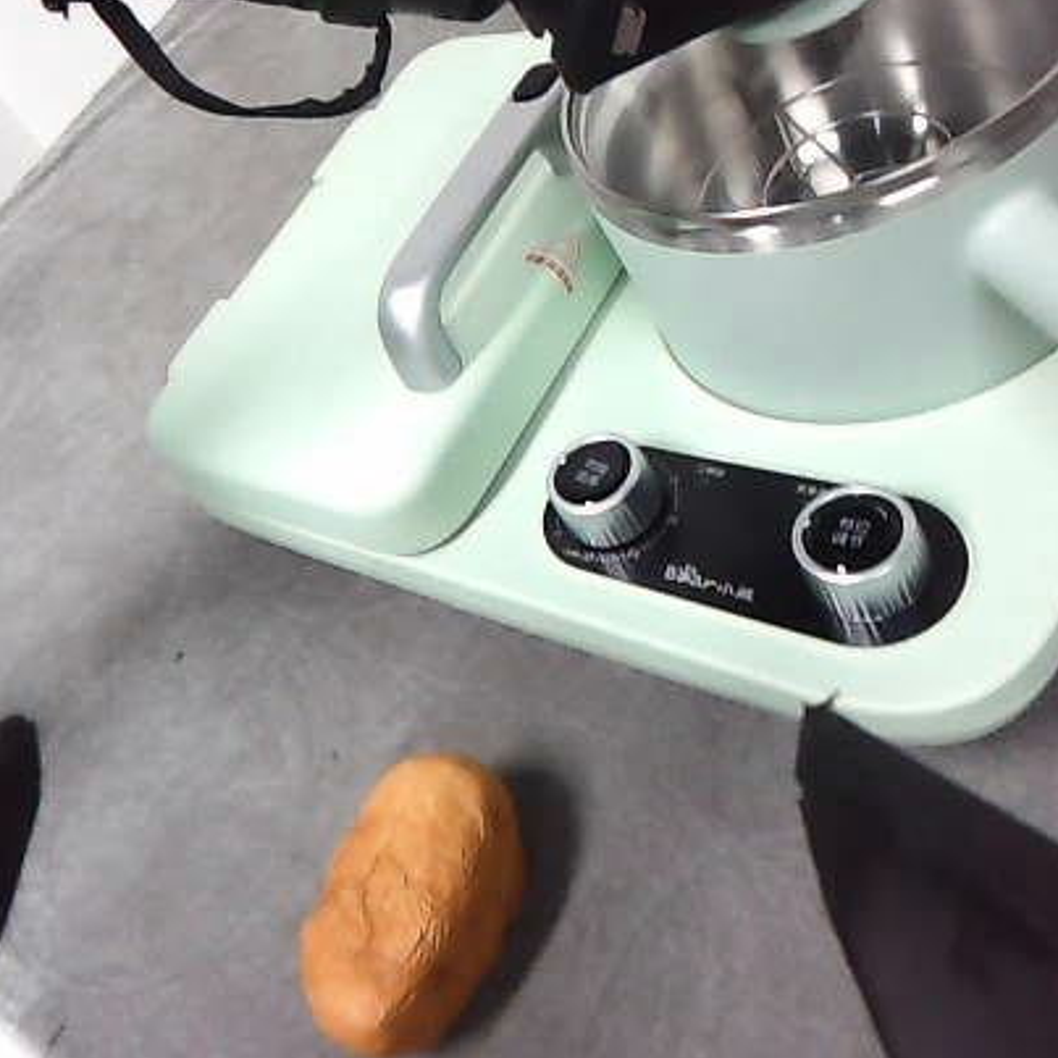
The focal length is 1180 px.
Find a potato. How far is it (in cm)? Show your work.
Location: (423, 888)
Edge pixels: (346, 1045), (484, 768)
Span in the image = sqrt((484 - 346)^2 + (1045 - 768)^2) = 309 px
Real span: about 9.0 cm
Distance = focal length * real span / span in the image = 1180 * 9.0 / 309 = 34.4 cm
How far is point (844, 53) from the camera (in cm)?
35.6
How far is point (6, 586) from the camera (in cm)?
63.4
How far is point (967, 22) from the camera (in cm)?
34.6
